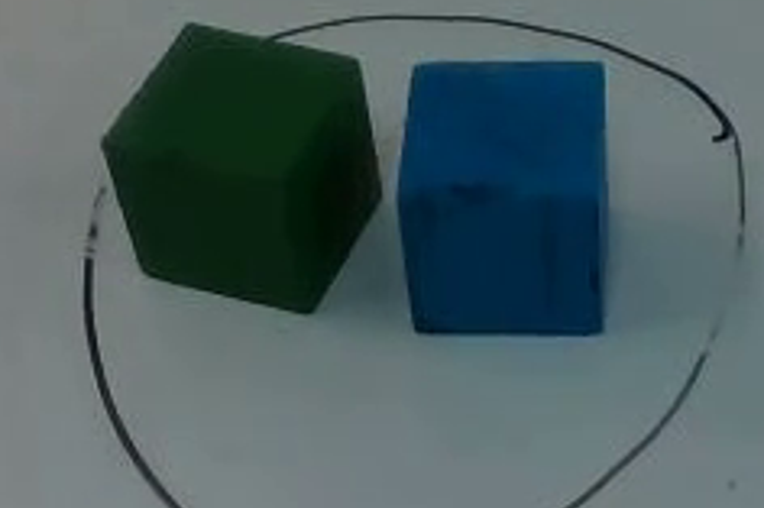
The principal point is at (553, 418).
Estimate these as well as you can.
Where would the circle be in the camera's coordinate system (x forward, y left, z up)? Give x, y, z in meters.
0.492, 0.050, -0.007

